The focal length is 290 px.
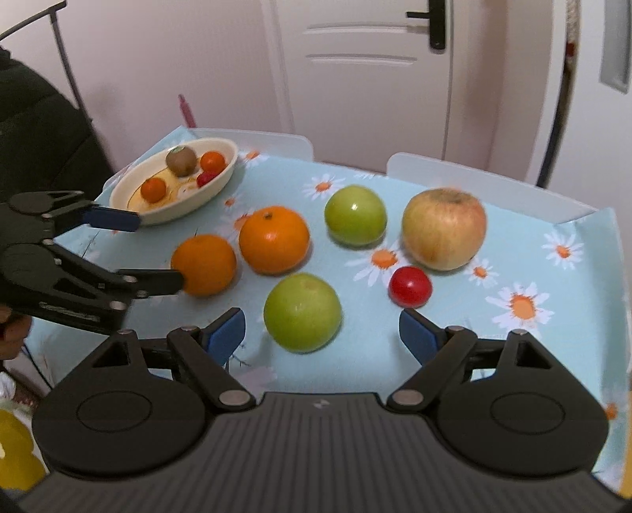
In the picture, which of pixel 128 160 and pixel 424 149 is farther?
pixel 424 149

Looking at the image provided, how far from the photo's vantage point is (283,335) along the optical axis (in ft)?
0.604

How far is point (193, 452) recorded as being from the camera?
38 mm

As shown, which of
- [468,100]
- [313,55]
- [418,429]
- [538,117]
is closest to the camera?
[418,429]

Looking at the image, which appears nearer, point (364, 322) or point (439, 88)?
point (364, 322)

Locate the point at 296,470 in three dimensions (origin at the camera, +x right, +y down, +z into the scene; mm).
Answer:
(-4, 37, 37)

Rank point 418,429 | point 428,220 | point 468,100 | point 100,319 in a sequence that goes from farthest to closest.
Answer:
1. point 468,100
2. point 428,220
3. point 100,319
4. point 418,429

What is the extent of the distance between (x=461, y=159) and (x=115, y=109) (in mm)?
1309

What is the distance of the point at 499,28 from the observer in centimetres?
67.2

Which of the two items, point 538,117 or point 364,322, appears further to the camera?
point 538,117

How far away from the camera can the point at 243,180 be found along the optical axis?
1.267 feet

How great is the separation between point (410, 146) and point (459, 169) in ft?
3.285

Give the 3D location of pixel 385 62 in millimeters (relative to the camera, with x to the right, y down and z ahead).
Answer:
(264, -719, 997)

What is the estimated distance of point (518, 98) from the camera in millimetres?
436

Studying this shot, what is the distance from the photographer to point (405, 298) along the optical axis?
0.692 feet

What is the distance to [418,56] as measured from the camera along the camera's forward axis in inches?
36.06

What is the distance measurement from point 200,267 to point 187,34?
3.389 feet

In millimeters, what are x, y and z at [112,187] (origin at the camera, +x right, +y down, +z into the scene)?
(-330, -89, 381)

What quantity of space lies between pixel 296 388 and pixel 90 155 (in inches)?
30.03

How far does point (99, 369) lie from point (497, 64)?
120.9cm

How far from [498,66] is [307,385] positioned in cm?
114.9

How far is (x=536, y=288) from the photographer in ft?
0.696

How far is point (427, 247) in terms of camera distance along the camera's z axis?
218 millimetres
